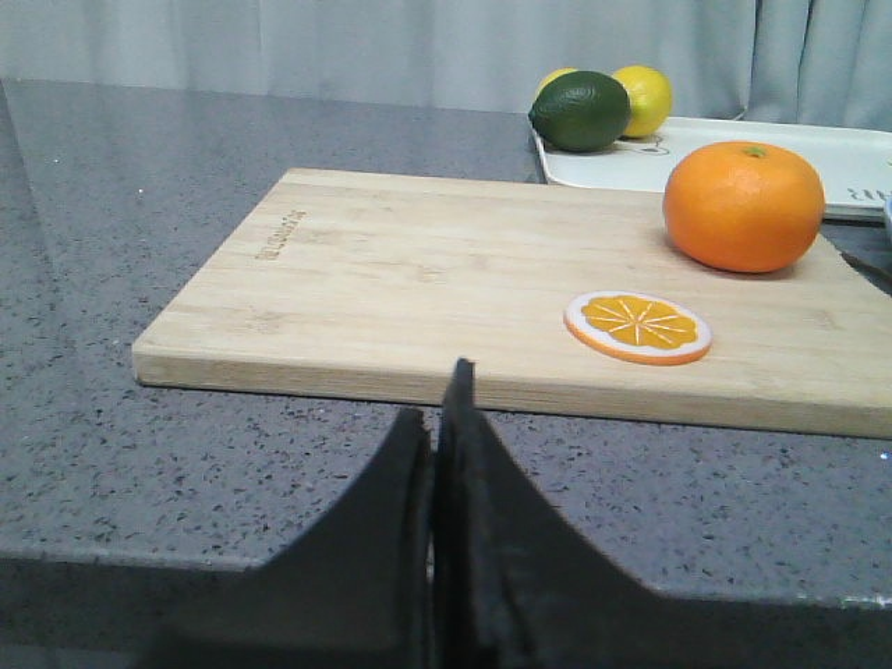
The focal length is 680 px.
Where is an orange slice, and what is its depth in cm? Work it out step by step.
Pixel: (630, 326)
Edges: (564, 312), (709, 343)
Apparent span = sqrt((709 - 564)**2 + (343 - 312)**2) = 148 px
True span ~ 5.7 cm
Depth = focal length * true span / apparent span = 680 * 5.7 / 148 = 26.2 cm
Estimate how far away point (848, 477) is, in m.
0.234
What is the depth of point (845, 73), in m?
0.734
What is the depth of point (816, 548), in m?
0.204
